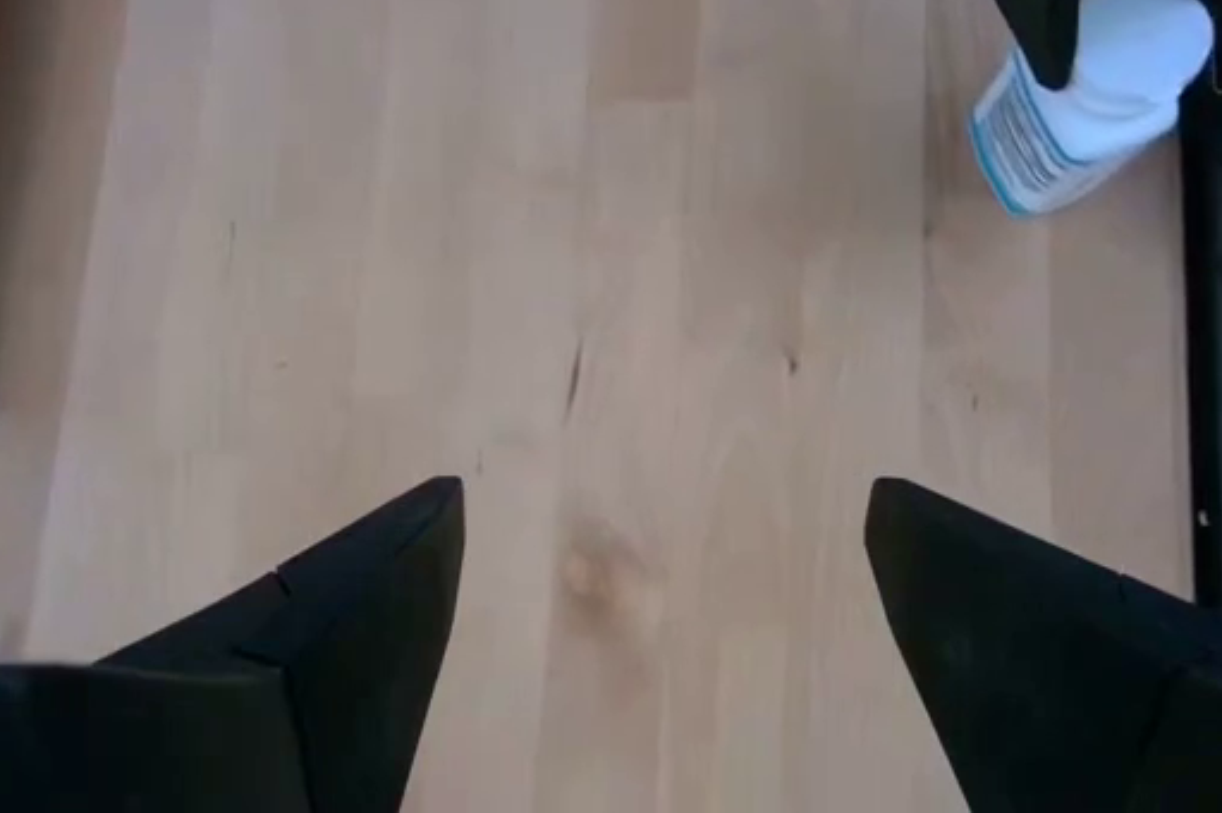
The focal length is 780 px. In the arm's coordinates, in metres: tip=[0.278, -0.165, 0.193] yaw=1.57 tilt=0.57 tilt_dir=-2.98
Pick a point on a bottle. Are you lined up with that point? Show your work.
Bottle: pixel (1055, 135)
Spot straight below the gripper: (676, 545)
Offset right in the image ≈ 0.129 m
Offset up in the image ≈ 0.131 m
Image right, in the arm's axes = (cos(yaw), sin(yaw)) = (cos(1.57), sin(1.57)) = (0.001, 1.000)
Image up, in the arm's axes = (-sin(yaw), cos(yaw)) = (-1.000, 0.001)
Move = offset right * image right + offset up * image up = 0.129 * (0.001, 1.000) + 0.131 * (-1.000, 0.001) = (-0.131, 0.129) m
New position = tip + move = (0.278, -0.165) + (-0.131, 0.129) = (0.147, -0.036) m
Distance to move = sqrt((-0.131)^2 + 0.129^2) = 0.184 m
Lined up (within 0.02 m)? 0.184 >= 0.02, so no
